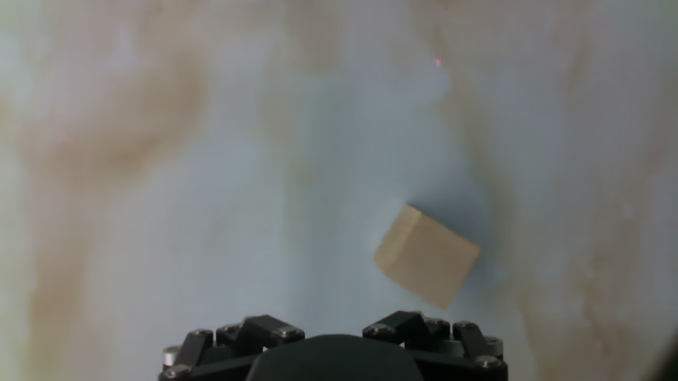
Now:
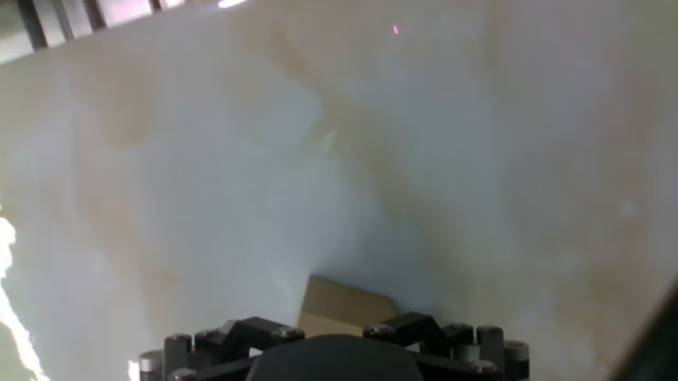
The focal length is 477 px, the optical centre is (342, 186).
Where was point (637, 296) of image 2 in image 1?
[618, 273]
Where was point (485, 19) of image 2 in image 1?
[570, 58]
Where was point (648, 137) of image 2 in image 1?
[651, 166]
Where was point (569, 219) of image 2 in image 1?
[589, 208]
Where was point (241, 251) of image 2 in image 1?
[363, 170]
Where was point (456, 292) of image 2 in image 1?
[502, 239]
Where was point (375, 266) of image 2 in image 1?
[453, 206]
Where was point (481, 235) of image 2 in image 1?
[530, 203]
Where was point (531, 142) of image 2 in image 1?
[578, 148]
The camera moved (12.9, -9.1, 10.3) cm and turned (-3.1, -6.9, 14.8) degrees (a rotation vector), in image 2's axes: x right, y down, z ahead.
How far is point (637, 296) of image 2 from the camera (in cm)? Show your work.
Match in image 1: (618, 273)
Lens distortion: small
Without the rotation = (618, 273) rotated by (3.1, 6.9, -14.8) degrees = (710, 166)
Shift in y = 166 - 296 = -130 px
Pixels from centre = 166 - 186 = -20 px
Depth = (focal length · move down - pixels from centre · move ahead) / shift = (477 · (-9.1) - (-20) · 10.3) / (-130) = (-4340.7 - (-206)) / (-130) = -4134.7 / (-130) = 31.8 cm
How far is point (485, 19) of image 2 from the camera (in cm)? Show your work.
Match in image 1: (570, 58)
Lens distortion: small
Without the rotation = (570, 58) rotated by (3.1, 6.9, -14.8) degrees = (602, -46)
Shift in x = 602 - 485 = 117 px
Pixels from centre = 602 - 342 = 260 px
Depth = (focal length · move right - pixels from centre · move ahead) / shift = (477 · 12.9 - 260 · 10.3) / 117 = (6153.3 - 2678) / 117 = 3475.3 / 117 = 29.7 cm
